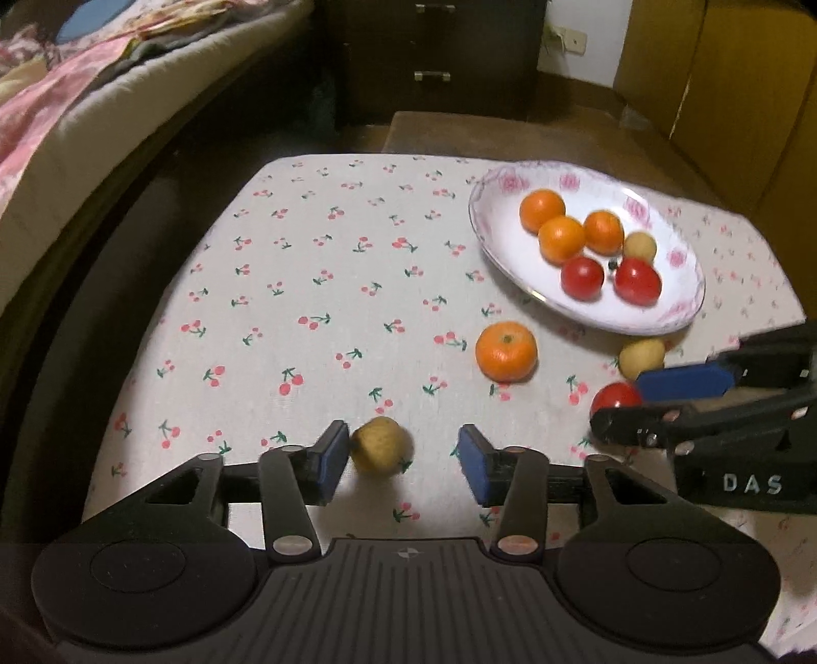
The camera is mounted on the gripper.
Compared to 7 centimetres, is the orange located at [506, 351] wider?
no

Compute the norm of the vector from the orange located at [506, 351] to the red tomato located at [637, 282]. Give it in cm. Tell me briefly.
Somewhere around 11 centimetres.

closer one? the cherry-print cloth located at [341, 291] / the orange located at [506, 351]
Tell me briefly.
That would be the orange.

